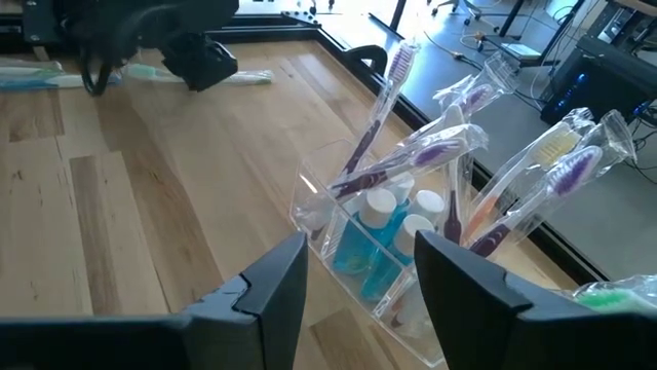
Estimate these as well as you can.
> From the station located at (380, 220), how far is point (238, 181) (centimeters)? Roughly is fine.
~18 cm
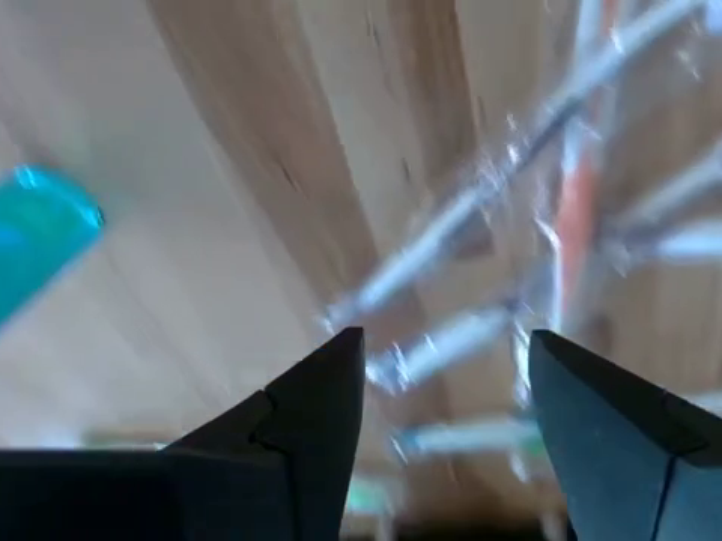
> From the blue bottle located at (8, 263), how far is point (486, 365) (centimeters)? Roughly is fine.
~18 cm
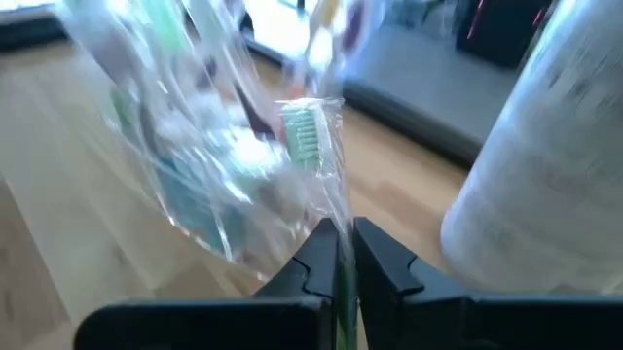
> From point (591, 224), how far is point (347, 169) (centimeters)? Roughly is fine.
~19 cm
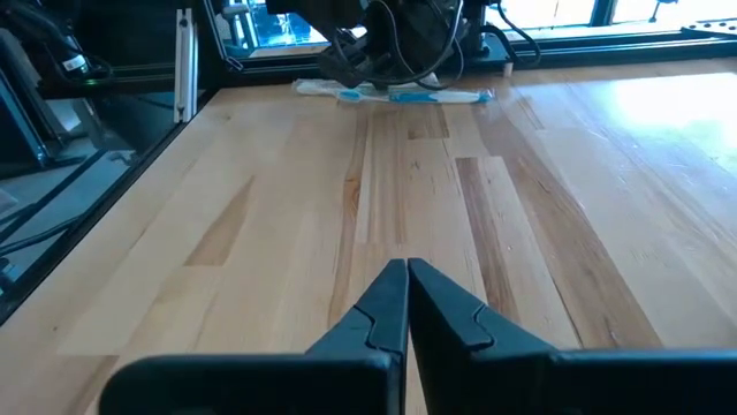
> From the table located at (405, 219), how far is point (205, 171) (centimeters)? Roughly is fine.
~21 cm
